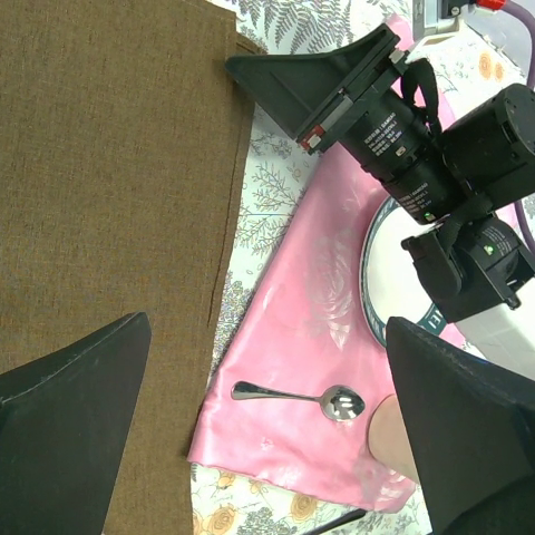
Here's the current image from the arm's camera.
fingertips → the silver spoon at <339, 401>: 340 mm.
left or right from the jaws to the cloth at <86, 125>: Left.
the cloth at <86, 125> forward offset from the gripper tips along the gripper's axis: 179 mm.
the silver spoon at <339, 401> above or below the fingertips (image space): Below.
